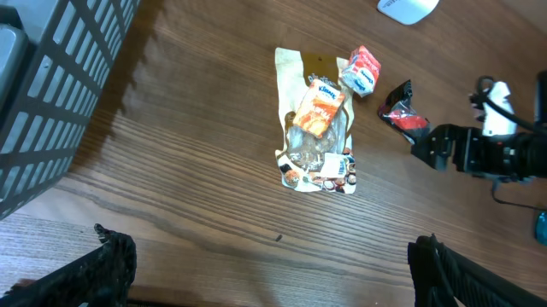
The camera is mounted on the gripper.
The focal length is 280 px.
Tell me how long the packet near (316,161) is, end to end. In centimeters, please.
22.2
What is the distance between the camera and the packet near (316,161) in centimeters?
43.4
